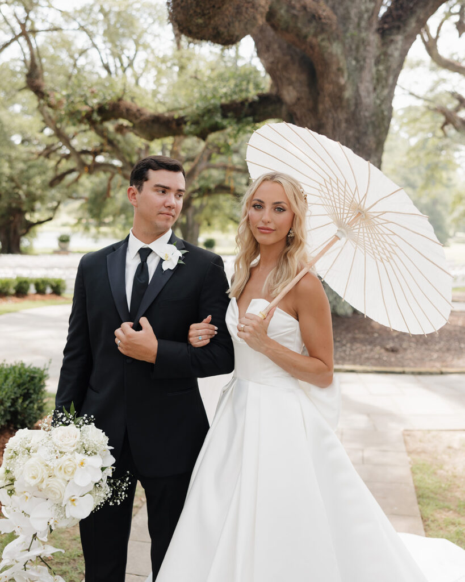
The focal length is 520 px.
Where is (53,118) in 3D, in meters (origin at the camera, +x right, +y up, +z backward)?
(-5.74, 5.53, -16.67)

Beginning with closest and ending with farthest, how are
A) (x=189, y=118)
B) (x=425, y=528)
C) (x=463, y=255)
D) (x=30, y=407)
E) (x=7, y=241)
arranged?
1. (x=425, y=528)
2. (x=30, y=407)
3. (x=189, y=118)
4. (x=7, y=241)
5. (x=463, y=255)

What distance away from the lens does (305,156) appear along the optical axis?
2.65 metres

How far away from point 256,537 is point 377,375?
6427 mm

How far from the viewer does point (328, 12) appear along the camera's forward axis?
29.0ft

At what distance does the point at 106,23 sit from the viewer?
20031 mm

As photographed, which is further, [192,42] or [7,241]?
[7,241]

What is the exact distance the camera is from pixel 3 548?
350cm

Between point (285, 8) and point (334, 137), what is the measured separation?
2.54 metres

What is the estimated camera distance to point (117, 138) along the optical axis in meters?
19.7

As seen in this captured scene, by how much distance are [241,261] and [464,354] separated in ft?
26.8

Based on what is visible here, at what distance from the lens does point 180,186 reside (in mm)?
2451

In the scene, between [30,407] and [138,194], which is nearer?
[138,194]

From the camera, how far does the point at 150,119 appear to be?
472 inches

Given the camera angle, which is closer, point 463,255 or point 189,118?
point 189,118

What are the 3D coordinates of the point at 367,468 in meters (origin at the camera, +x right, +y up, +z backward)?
(1.27, -1.67, -4.91)

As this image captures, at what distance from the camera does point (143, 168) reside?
2.41m

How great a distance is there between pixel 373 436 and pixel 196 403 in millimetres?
3768

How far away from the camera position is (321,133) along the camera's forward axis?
996 cm

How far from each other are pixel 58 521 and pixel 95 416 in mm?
497

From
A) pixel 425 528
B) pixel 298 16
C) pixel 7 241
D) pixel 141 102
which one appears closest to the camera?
pixel 425 528

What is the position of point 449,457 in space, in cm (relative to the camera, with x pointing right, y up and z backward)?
(216, -165, -517)

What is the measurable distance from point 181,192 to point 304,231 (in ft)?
2.06
